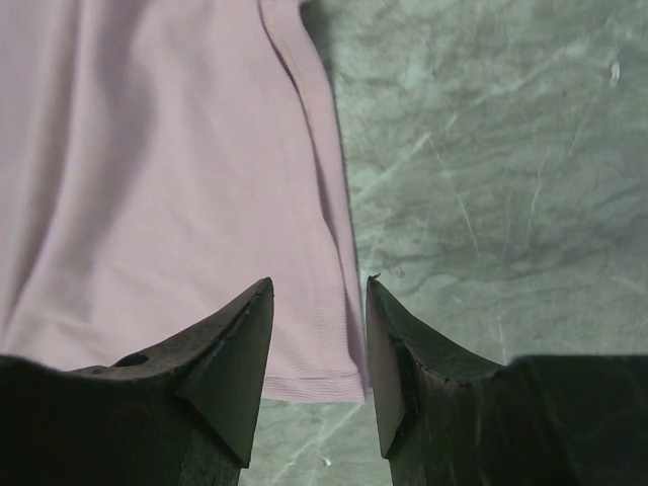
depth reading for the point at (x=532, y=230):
19.7 centimeters
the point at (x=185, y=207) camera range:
23.3 centimeters
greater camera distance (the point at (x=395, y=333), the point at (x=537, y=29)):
the point at (x=537, y=29)
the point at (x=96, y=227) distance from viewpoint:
24.8 centimeters
